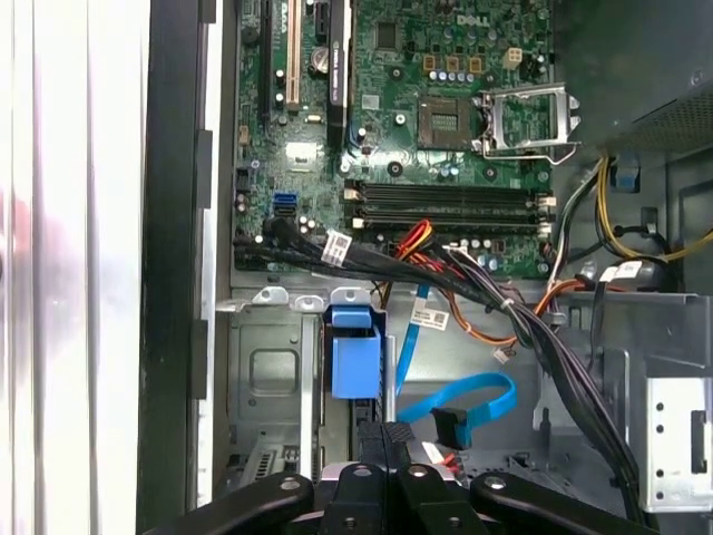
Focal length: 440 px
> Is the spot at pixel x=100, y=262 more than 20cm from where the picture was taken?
yes
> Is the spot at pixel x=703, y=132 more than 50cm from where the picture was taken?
no
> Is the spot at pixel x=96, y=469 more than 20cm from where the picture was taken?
yes
